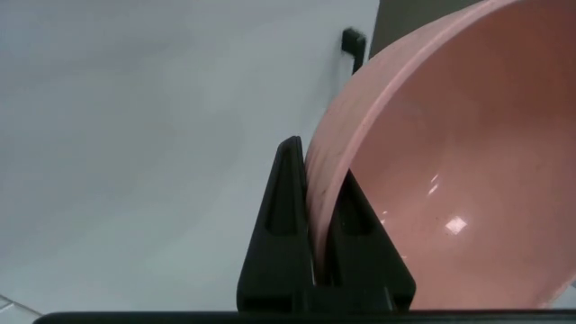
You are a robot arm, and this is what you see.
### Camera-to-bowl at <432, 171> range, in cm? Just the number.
16

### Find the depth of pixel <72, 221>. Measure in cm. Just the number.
23

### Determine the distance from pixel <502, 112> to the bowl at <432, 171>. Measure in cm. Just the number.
4

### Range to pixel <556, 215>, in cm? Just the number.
15

